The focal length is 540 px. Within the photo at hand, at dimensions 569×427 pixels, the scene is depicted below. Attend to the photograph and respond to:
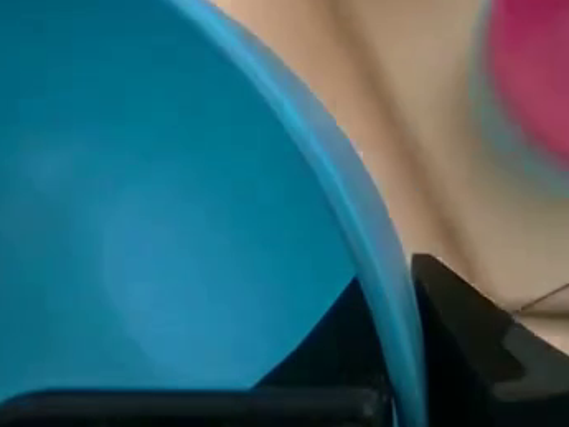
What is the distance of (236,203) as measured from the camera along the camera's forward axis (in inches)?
5.14

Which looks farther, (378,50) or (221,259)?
(378,50)

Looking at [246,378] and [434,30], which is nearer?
[246,378]

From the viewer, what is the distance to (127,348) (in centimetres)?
15.3

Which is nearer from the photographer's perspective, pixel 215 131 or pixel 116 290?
pixel 215 131

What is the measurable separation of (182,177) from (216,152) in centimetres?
1.4

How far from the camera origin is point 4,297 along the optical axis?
0.502 feet

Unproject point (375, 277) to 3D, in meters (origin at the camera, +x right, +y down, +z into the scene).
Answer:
(0.012, 0.008, 0.068)

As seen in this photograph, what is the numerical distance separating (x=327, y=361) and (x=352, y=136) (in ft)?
1.062

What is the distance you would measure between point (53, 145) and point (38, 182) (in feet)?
0.038

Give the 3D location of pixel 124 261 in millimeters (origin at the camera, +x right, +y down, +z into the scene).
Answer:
(-43, 13, 150)

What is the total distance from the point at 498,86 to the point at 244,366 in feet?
0.582

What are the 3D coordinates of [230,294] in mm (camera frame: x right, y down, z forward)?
(-14, 21, 140)

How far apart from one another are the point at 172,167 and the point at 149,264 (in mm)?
29

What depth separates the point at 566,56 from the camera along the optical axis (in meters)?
0.284

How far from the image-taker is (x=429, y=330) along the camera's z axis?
0.255 feet

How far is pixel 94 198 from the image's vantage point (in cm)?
14.7

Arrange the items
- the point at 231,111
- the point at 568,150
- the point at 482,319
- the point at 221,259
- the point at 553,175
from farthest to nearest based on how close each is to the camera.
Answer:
the point at 553,175
the point at 568,150
the point at 221,259
the point at 231,111
the point at 482,319

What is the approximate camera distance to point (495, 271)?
0.313 meters

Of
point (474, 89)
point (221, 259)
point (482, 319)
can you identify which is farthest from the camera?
point (474, 89)

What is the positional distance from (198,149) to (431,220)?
26.7 centimetres

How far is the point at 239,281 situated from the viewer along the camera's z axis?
13.8 cm

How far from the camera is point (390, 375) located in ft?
0.210
